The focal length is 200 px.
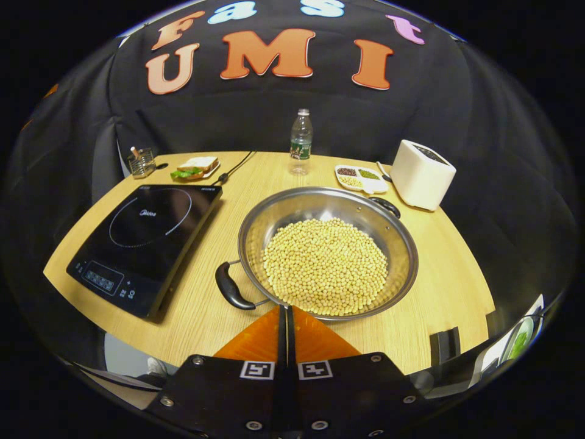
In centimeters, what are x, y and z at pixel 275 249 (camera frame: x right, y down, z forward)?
(-2.8, 5.7, 32.6)

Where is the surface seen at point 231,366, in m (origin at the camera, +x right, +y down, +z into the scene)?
(-0.026, 0.073, 0.059)

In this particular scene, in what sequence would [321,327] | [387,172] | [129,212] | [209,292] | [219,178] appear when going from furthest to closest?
[387,172]
[219,178]
[129,212]
[209,292]
[321,327]

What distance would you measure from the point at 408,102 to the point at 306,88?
440 mm

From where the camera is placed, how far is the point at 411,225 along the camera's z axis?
1.374 ft

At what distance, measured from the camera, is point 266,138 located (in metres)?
0.75

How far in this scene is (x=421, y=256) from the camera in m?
0.34

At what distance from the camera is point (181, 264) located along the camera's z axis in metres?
0.30

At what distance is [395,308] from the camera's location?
250mm

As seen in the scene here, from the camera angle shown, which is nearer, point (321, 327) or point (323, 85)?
point (321, 327)

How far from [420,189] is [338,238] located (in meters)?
0.30

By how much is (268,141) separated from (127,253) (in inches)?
27.77

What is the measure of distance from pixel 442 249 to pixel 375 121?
625 millimetres

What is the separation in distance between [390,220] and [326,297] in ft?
0.62

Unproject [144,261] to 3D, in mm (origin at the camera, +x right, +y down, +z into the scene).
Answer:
(-236, 74, 238)

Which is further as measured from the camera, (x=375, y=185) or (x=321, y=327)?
(x=375, y=185)

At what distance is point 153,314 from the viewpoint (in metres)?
0.18

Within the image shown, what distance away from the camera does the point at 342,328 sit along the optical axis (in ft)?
0.75

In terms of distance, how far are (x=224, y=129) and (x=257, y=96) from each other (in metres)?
0.22

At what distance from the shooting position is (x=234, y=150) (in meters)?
0.79

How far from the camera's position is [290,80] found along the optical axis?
56.5 centimetres

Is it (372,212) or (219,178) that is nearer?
(372,212)

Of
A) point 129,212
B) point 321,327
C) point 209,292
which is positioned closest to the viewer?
point 321,327
